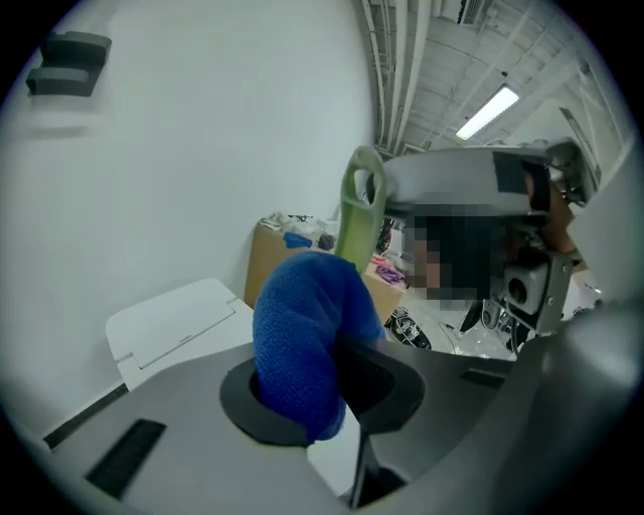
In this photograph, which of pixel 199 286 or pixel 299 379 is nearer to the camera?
pixel 299 379

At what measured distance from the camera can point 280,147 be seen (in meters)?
0.627

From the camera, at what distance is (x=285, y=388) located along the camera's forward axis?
2.12 inches

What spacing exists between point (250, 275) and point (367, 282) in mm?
652

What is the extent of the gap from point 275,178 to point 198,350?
0.769m

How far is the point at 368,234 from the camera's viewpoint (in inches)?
3.11

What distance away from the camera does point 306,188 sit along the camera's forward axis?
104.3cm

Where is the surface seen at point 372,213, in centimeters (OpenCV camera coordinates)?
(2.5, -2.2, 7.0)

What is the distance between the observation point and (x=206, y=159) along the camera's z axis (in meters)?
0.365

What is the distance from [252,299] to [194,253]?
492 millimetres

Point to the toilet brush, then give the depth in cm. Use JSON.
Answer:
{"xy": [357, 215], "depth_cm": 7.5}

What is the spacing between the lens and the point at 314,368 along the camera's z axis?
6.1 cm

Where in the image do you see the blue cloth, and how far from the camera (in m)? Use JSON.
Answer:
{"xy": [303, 332], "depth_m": 0.069}

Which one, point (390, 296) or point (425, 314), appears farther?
point (425, 314)

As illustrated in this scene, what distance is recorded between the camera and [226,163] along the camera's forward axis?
438 millimetres

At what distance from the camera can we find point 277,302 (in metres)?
0.075

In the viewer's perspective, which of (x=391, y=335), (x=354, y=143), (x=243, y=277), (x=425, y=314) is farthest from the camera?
(x=425, y=314)

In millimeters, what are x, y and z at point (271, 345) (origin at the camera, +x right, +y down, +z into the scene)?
(-23, 41, 63)

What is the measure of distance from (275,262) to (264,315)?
699mm
